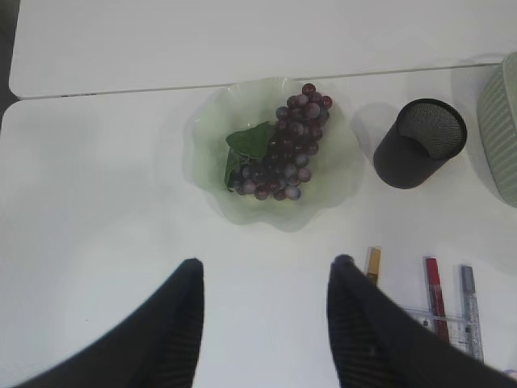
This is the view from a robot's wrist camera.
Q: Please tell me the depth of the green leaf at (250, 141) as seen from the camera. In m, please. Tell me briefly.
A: The range from the camera to the green leaf at (250, 141) is 0.515 metres.
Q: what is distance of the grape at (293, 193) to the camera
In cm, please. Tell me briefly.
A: The camera sees the grape at (293, 193) at a depth of 51.8 centimetres.
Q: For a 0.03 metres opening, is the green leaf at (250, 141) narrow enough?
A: No
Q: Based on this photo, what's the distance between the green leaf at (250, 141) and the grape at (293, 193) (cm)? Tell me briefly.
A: As the crow flies, the green leaf at (250, 141) to the grape at (293, 193) is 8.7 centimetres.
